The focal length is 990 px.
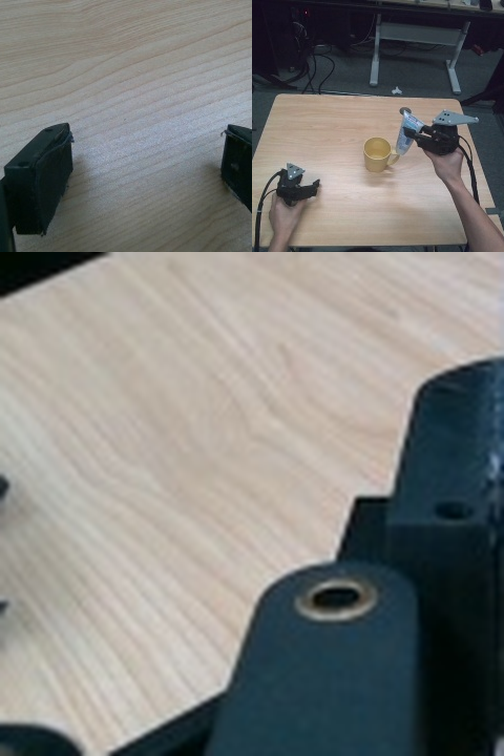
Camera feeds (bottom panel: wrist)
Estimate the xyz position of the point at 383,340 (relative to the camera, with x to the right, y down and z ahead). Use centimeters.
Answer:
(6.6, -8.2, 49.6)

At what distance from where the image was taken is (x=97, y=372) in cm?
52.5

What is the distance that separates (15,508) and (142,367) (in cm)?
9.9

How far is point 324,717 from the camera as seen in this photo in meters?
0.062

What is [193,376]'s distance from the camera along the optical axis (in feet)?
1.655

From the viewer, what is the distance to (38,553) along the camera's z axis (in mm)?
442

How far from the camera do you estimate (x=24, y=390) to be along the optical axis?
20.64 inches

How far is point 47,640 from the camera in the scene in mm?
408

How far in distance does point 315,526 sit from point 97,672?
9.7 cm

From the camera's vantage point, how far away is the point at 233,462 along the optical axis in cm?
45.4

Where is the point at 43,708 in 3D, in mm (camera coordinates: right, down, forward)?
(-69, 71, 386)

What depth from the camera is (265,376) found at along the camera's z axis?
49.3 cm

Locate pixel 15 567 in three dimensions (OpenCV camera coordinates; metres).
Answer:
(-0.090, 0.024, 0.439)

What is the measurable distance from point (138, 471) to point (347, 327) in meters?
0.130

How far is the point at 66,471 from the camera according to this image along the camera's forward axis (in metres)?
0.476
